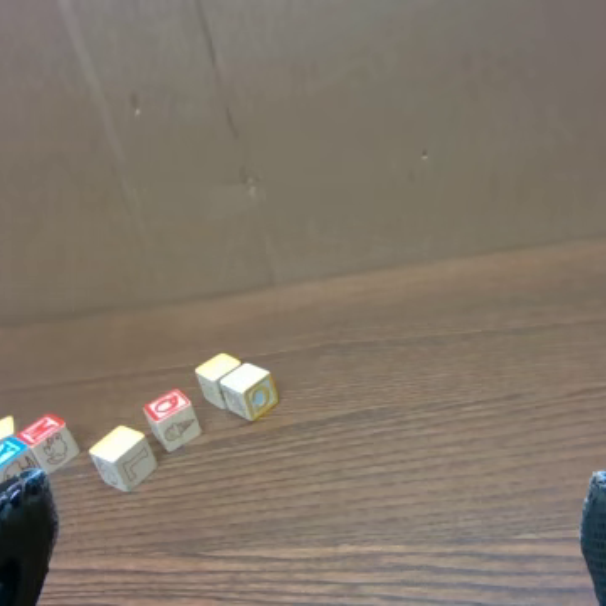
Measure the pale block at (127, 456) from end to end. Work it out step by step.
Actual size ≈ 4.0 cm
Edge pixels: (101, 477), (146, 441)
Size in the image = √((146 − 101)² + (477 − 441)²) = 58 px
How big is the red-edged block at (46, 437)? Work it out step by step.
Actual size ≈ 4.0 cm
Edge pixels: (35, 421), (64, 462)
Size in the image = √((64 − 35)² + (462 − 421)²) = 50 px
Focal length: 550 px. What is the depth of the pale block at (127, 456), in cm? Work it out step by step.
Distance = focal length × actual size / size in the image = 550 × 4.0 / 58 = 37.9 cm
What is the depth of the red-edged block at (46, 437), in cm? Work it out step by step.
Distance = focal length × actual size / size in the image = 550 × 4.0 / 50 = 44.0 cm
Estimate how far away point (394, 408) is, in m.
0.405
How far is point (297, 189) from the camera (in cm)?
60.5
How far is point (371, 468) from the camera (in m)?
0.355
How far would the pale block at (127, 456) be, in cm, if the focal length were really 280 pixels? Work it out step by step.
Distance = focal length × actual size / size in the image = 280 × 4.0 / 58 = 19.3 cm
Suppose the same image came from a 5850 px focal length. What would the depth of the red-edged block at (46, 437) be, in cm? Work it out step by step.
Distance = focal length × actual size / size in the image = 5850 × 4.0 / 50 = 468.0 cm
